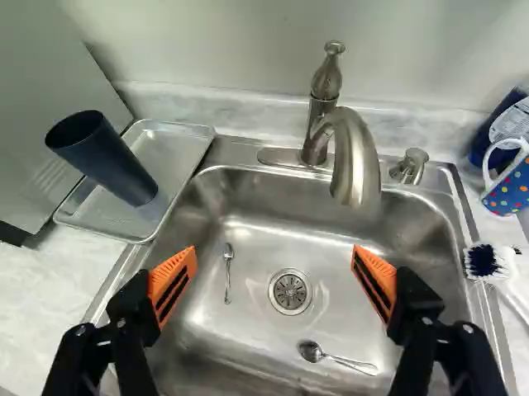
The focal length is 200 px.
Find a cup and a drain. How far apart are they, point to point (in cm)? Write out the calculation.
Cup: at (87, 125), depth ≈ 32.0 cm
Drain: at (289, 289), depth ≈ 52.1 cm
Offset in the image plane ≈ 49.8 cm
Depth offset = 52.1 - 32.0 = 20.1 cm
Straight-line distance = √(offset in the image plane² + depth offset²) = √(49.8² + 20.1²) = 53.7 cm
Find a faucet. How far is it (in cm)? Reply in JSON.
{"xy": [355, 183], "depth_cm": 19.3}
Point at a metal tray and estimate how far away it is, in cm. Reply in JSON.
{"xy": [169, 148], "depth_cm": 50.5}
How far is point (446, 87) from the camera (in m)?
0.367
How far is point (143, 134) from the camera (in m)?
0.535
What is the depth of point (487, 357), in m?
0.084
